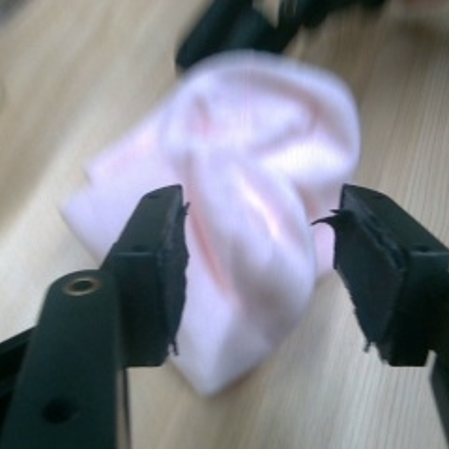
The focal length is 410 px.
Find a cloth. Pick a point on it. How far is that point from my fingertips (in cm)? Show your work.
Where the fingertips would meet: pixel (268, 231), depth: about 11.2 cm
Cloth: pixel (247, 232), depth: about 13.4 cm
Ahead = object depth - fingertip depth = 13.4 - 11.2 = 2.2 cm
Right of the fingertips: about -0.5 cm
Down from the fingertips: about 0.1 cm
Straight-line distance = sqrt(ahead^2 + right^2 + down^2) = sqrt(2.2^2 + (-0.5)^2 + 0.1^2) = 2.3 cm
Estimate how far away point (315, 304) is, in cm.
16.0
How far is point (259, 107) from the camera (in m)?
0.150
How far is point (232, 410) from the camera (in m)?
0.141
